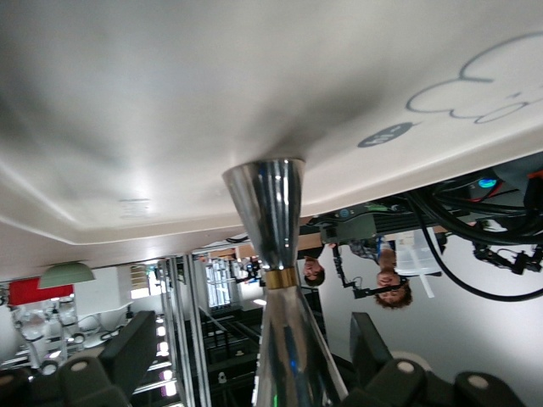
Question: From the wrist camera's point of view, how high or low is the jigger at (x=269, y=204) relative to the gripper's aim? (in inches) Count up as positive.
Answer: 2.5

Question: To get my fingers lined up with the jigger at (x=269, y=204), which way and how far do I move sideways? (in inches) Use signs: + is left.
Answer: -0.3

